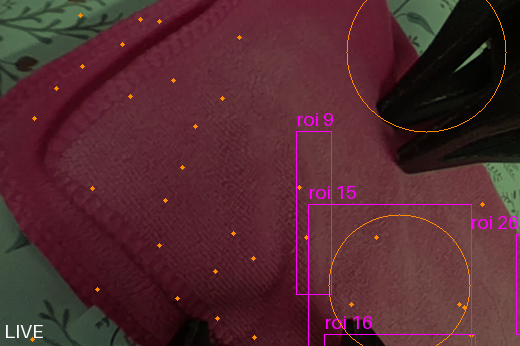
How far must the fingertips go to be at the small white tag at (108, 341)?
I'd put it at 4.6 centimeters.
